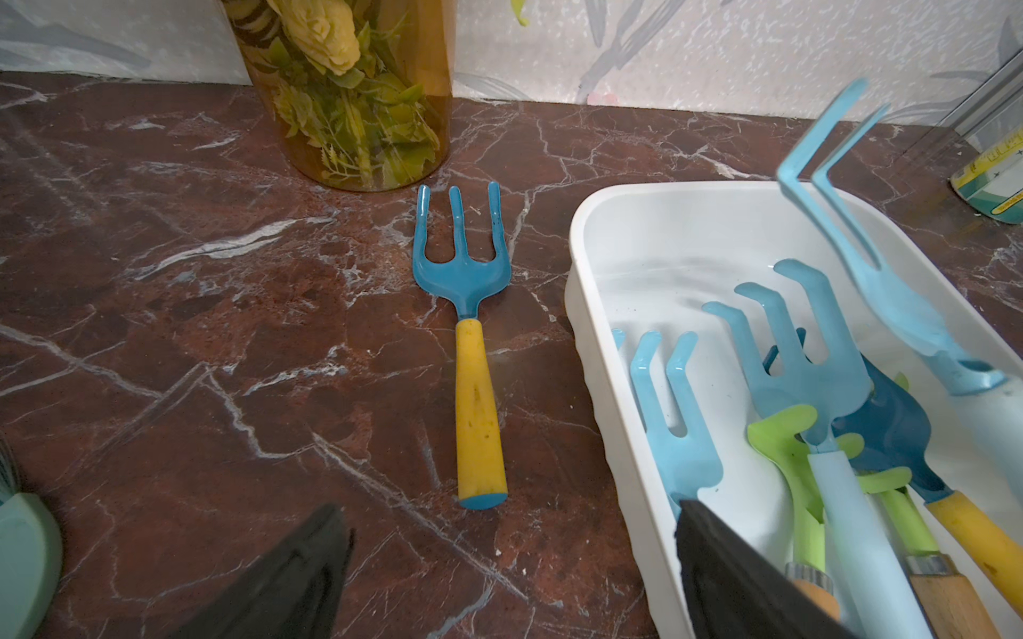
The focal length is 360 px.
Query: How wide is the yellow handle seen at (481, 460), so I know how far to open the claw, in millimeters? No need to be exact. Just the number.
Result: 22
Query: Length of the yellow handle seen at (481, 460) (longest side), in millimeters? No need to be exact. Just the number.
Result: 101
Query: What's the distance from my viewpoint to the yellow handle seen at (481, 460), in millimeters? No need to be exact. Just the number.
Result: 183
